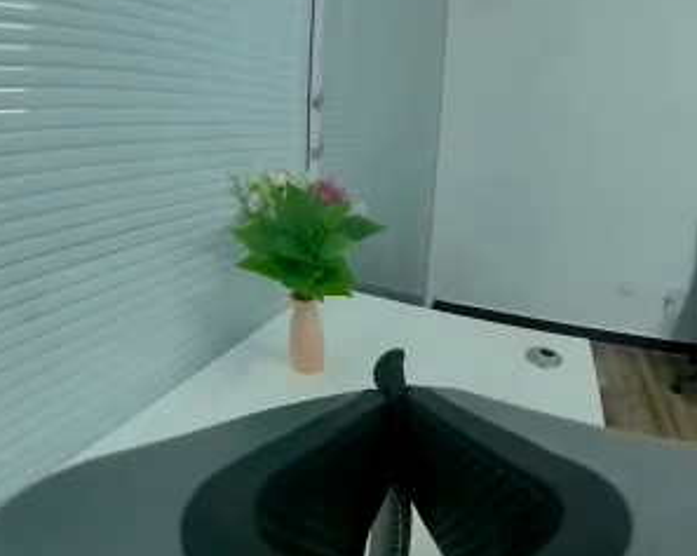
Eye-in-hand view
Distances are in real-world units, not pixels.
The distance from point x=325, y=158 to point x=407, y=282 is 95.7 cm.
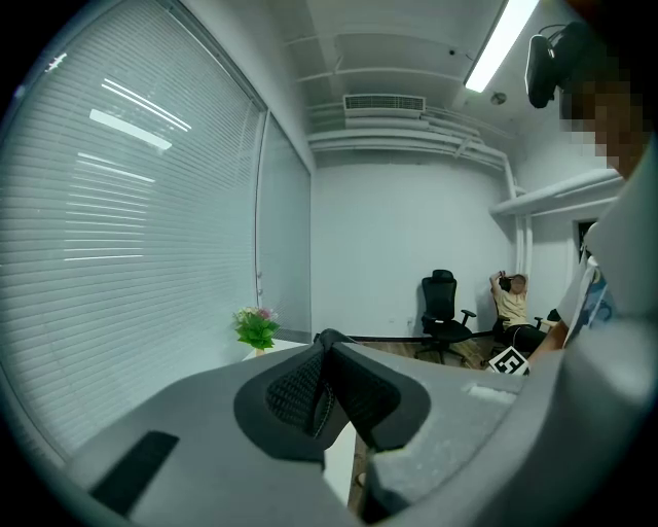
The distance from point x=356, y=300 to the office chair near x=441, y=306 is 121.7 cm.
